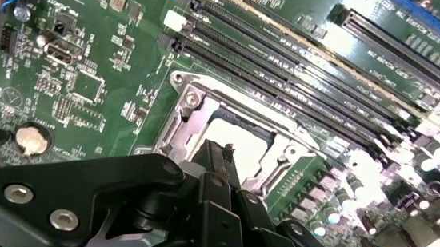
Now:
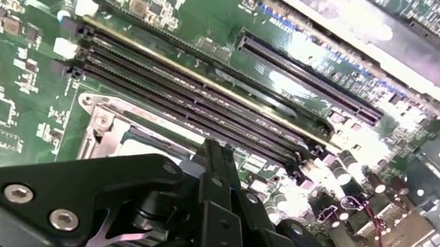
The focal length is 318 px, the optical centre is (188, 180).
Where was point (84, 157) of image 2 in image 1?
[167, 136]
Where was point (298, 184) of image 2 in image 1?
[385, 167]
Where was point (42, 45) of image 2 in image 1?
[142, 22]
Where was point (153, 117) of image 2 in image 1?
[241, 97]
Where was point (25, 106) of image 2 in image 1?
[114, 84]
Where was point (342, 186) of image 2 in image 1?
[424, 173]
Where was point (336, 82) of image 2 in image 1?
[433, 61]
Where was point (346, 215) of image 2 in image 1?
[426, 203]
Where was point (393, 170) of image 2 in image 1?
out of view
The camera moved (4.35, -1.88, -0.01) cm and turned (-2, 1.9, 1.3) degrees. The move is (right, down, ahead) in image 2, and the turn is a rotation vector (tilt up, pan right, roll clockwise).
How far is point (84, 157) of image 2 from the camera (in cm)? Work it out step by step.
Match in image 1: (167, 136)
Lens distortion: small
Corrected for the turn = (167, 136) rotated by (2, -1.9, -1.3) degrees = (155, 125)
Shift in x = 155 - 84 = 71 px
Pixels from centre = 155 - 188 = -33 px
Depth = (focal length * move right - pixels from centre * move ahead) / shift = (318 * 4.35 - (-33) * (-0.01)) / 71 = (1383.3 - 0.33) / 71 = 1382.97 / 71 = 19.5 cm
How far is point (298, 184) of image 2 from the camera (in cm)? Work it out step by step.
Match in image 1: (385, 167)
Lens distortion: small
Corrected for the turn = (385, 167) rotated by (2, -1.9, -1.3) degrees = (371, 152)
Shift in x = 371 - 298 = 73 px
Pixels from centre = 371 - 188 = 183 px
Depth = (focal length * move right - pixels from centre * move ahead) / shift = (318 * 4.35 - 183 * (-0.01)) / 73 = (1383.3 - (-1.83)) / 73 = 1385.13 / 73 = 19.0 cm
